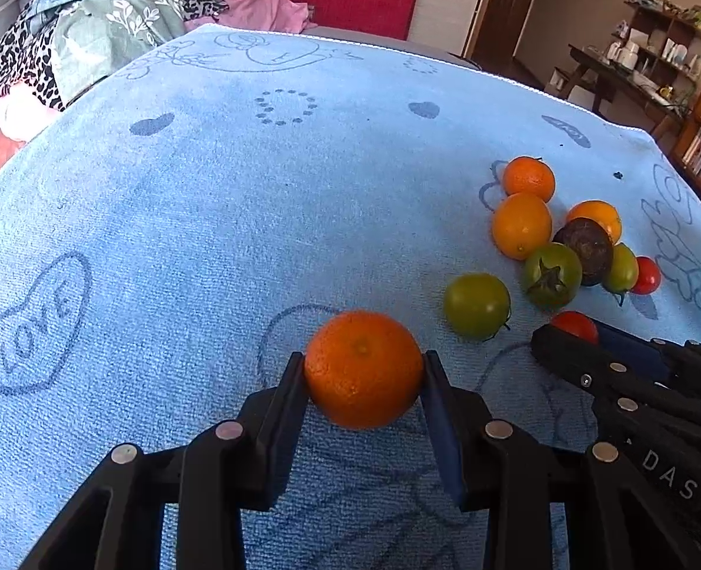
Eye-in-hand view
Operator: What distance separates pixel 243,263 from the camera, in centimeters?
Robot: It's 15.8 centimeters away.
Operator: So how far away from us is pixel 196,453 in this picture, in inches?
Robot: Looks like 2.7 inches.
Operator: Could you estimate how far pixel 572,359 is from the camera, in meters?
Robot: I'd say 0.121 meters.
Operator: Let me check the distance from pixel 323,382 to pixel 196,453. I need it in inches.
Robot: Best guess: 1.7 inches.
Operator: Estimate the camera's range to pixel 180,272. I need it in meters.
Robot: That's 0.149 meters.
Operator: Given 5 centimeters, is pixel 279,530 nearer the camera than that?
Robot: Nope
